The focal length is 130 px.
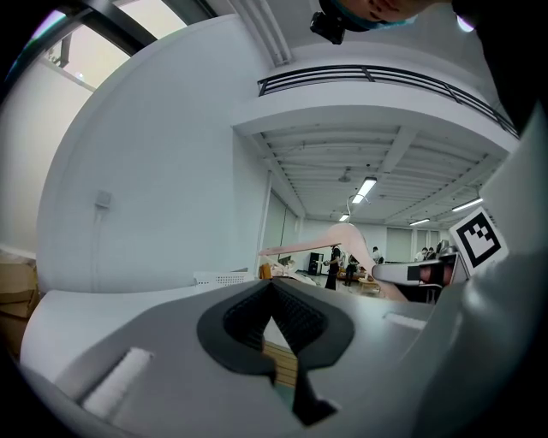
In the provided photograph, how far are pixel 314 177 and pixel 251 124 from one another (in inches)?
72.41

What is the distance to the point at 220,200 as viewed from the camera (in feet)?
4.136

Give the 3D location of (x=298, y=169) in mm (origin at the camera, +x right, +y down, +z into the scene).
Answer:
(524, -963, 2451)

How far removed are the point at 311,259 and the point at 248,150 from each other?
512.1 centimetres

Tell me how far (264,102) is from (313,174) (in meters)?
1.722

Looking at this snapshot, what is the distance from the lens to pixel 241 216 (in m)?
1.612

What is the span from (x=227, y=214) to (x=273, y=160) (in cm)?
130.2

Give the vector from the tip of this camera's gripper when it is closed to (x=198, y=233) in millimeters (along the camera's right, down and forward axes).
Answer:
(-654, 78, 932)

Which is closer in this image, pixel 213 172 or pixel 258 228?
pixel 213 172

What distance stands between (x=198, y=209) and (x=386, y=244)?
6.016m

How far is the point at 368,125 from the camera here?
43.63 inches

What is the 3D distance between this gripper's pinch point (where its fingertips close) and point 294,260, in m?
5.884

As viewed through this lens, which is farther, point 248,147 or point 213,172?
point 248,147

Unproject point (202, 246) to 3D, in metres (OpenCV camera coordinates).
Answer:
(-0.637, 0.264, 1.090)

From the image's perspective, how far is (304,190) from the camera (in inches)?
134.43

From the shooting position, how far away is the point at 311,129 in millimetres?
1449

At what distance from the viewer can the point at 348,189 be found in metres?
2.890

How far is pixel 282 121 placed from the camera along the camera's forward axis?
111.8 cm

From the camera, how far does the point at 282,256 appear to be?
4326 mm

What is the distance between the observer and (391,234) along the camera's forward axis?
398.7cm

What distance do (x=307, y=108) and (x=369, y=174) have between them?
1.920 m

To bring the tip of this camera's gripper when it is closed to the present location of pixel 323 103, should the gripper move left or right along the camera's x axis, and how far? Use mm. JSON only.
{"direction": "right", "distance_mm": 445}

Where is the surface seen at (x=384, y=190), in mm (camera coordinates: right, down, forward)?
(2683, -668, 2495)

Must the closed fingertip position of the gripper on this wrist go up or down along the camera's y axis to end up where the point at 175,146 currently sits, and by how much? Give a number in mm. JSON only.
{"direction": "up", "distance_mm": 579}

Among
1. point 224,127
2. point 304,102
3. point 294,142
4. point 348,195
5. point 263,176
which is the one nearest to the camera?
point 304,102

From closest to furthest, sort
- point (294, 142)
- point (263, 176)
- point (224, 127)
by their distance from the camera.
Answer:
point (224, 127) < point (294, 142) < point (263, 176)

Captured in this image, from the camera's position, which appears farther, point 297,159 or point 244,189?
point 297,159
